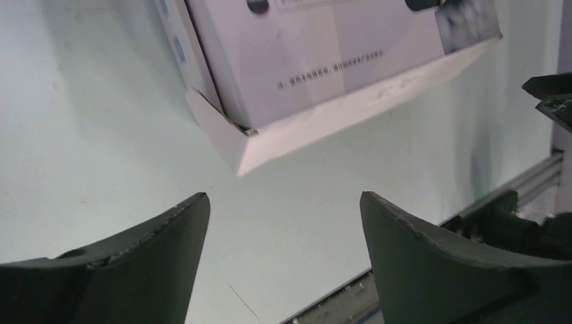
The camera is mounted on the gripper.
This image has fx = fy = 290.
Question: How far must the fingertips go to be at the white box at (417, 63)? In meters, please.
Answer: I'd put it at 0.149 meters.

